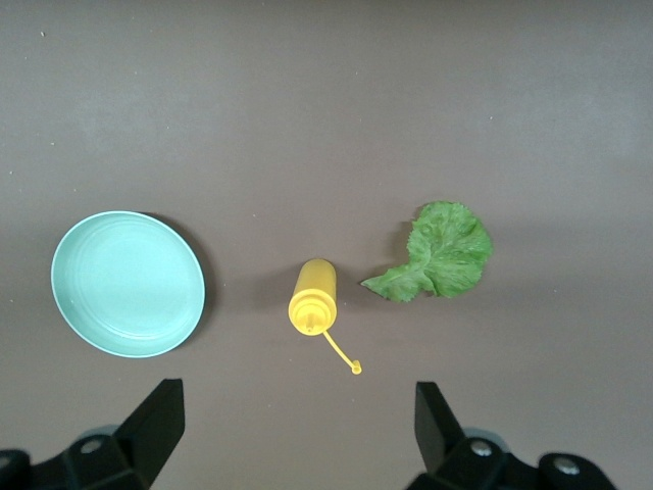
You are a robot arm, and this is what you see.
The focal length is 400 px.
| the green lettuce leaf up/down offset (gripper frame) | Up: 2.3 cm. |
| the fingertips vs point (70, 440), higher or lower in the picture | Higher. |
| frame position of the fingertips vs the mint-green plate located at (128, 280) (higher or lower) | Lower. |
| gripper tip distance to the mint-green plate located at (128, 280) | 44.1 cm. |
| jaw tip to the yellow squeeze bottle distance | 20.9 cm. |
